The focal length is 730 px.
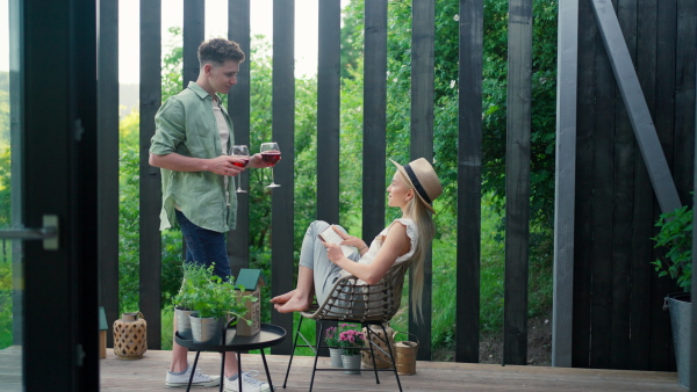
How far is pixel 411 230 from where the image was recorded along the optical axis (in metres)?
3.06

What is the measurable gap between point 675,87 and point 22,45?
3.06 meters

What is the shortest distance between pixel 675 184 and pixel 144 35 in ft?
9.21

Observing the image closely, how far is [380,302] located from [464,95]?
1.18 meters

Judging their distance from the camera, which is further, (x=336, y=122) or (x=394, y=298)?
(x=336, y=122)

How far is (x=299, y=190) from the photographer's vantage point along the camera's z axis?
5.67 m

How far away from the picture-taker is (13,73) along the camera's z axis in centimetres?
171

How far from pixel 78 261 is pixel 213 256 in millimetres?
1520

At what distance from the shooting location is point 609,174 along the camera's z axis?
362cm

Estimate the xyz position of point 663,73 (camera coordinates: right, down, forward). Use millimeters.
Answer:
(1558, -605, 3590)

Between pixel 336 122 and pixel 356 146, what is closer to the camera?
pixel 336 122

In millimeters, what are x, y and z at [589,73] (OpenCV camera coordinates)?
(1197, -608, 3607)

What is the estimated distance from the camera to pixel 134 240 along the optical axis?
5.50m

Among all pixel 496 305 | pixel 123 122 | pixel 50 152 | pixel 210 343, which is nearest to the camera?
pixel 50 152

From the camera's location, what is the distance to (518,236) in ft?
12.0

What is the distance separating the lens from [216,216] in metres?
3.16

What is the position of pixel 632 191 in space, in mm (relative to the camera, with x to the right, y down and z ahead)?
(1412, -20, 3613)

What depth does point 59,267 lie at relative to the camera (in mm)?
1628

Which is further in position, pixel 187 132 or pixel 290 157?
pixel 290 157

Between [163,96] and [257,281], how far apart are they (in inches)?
128

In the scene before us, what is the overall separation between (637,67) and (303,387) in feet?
7.36

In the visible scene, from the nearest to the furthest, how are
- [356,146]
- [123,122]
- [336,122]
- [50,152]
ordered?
[50,152], [336,122], [356,146], [123,122]

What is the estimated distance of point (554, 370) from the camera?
3.61 metres
